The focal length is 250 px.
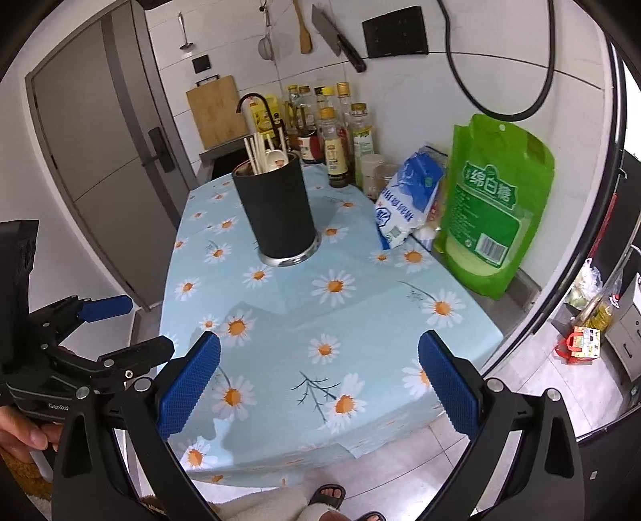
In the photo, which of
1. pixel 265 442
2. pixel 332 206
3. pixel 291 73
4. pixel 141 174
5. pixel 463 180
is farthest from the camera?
pixel 141 174

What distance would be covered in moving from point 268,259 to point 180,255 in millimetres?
246

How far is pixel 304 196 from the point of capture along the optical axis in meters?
0.376

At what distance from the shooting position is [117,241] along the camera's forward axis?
1.240 metres

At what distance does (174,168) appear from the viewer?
3.771ft

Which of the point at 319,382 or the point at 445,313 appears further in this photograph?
the point at 445,313

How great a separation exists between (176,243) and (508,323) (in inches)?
27.40

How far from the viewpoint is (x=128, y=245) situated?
4.253 feet

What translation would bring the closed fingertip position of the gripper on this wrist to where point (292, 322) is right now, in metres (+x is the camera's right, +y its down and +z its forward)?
(-0.035, 0.040, 0.197)

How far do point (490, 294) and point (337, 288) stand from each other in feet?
0.744

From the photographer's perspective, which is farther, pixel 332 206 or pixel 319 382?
pixel 332 206

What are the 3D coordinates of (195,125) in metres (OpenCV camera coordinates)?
(-0.653, -0.753, 1.040)

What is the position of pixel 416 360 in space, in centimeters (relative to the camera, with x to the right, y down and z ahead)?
(11.5, 11.0, 25.3)

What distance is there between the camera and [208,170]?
0.981 metres

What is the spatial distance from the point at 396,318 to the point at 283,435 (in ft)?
0.648

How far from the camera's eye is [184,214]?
2.194ft

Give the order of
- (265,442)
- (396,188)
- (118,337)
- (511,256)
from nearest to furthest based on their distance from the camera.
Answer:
(265,442) → (511,256) → (396,188) → (118,337)

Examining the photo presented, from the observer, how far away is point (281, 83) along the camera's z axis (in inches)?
40.93

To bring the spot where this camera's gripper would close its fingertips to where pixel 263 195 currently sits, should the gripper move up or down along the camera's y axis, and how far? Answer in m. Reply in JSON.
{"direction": "up", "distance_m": 0.135}

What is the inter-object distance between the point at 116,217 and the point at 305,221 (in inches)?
58.73

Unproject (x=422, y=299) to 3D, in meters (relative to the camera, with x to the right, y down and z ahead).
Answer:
(0.143, 0.045, 0.313)

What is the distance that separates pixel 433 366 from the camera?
0.093m

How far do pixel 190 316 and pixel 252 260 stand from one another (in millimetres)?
152

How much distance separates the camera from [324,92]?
0.509 meters

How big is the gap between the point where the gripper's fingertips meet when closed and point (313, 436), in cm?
16.4

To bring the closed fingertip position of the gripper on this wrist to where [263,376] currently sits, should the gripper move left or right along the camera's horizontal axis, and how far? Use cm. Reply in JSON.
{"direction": "left", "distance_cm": 6.7}
